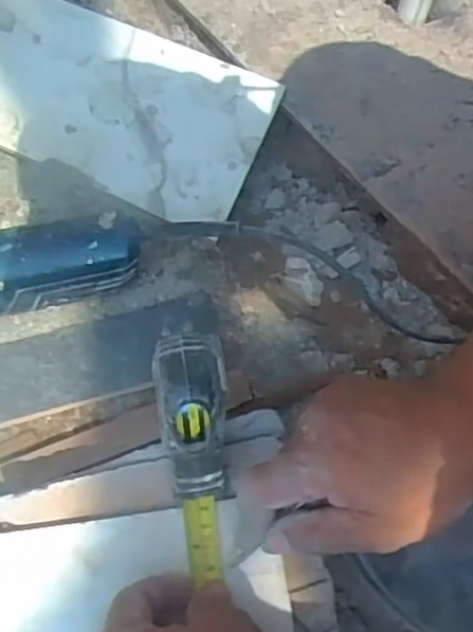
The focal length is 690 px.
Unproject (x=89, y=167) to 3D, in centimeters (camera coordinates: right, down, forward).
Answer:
(-12.0, -12.1, 55.5)

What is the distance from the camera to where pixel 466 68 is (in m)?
0.655

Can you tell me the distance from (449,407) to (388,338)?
7.84 inches

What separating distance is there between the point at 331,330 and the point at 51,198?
244 millimetres

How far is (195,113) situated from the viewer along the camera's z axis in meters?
0.586

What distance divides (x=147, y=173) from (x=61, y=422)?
0.206 meters

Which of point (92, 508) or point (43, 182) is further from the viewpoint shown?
point (43, 182)

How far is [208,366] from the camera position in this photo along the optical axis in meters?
0.367

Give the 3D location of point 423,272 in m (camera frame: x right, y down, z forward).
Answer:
(0.149, -0.035, 0.544)

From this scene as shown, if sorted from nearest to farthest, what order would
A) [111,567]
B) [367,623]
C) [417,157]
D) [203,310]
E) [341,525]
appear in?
[341,525] < [111,567] < [367,623] < [203,310] < [417,157]

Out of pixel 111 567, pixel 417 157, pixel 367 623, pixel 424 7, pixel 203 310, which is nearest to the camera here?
pixel 111 567

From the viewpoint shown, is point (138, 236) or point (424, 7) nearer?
point (138, 236)

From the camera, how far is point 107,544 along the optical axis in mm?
384

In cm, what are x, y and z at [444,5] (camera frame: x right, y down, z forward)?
(22.2, -33.0, 70.0)

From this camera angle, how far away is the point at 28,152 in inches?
21.93

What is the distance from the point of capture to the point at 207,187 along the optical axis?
56.3 cm

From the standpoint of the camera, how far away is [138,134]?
1.869ft

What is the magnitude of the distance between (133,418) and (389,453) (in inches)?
8.40

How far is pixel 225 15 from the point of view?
2.204 feet

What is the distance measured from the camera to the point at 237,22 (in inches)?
26.23

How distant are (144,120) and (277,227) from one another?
147 millimetres

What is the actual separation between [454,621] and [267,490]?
0.159 metres
